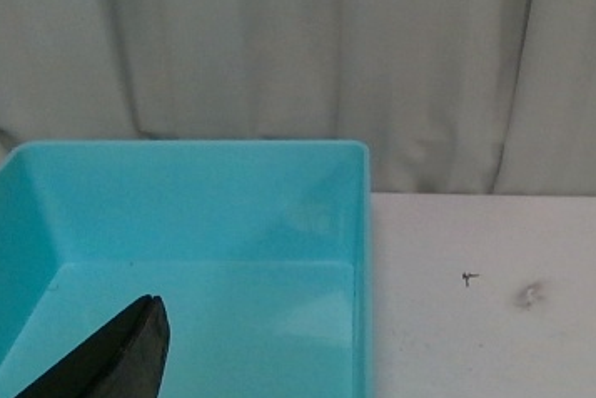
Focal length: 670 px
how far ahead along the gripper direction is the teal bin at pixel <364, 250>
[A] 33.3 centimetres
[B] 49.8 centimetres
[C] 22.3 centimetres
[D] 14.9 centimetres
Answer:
[C] 22.3 centimetres
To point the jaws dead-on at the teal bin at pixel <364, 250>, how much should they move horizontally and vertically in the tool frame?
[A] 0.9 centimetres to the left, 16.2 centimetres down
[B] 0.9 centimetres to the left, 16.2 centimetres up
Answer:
[A] 0.9 centimetres to the left, 16.2 centimetres down
